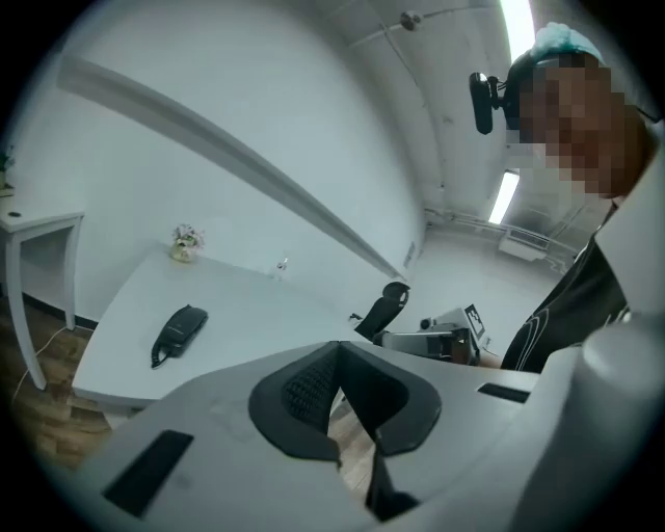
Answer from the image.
point (454, 195) depth from viewpoint ... 2.43 m
depth reading for point (413, 248) ... 3.20 m
d(point (436, 189), point (413, 248)) ... 1.31 m
d(point (379, 201), point (454, 195)) ... 1.92 m
point (349, 143) distance from viewpoint ... 1.22 m
point (436, 189) depth value ... 2.36 m
distance to point (419, 200) minus distance to point (379, 201) ... 0.91 m
